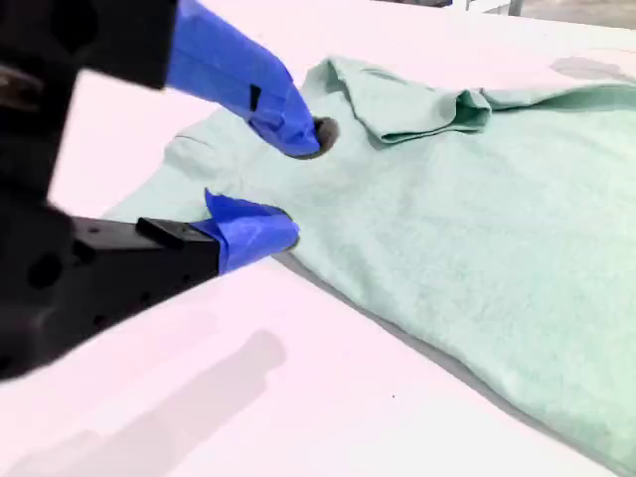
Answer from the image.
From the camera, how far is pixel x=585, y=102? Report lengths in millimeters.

335

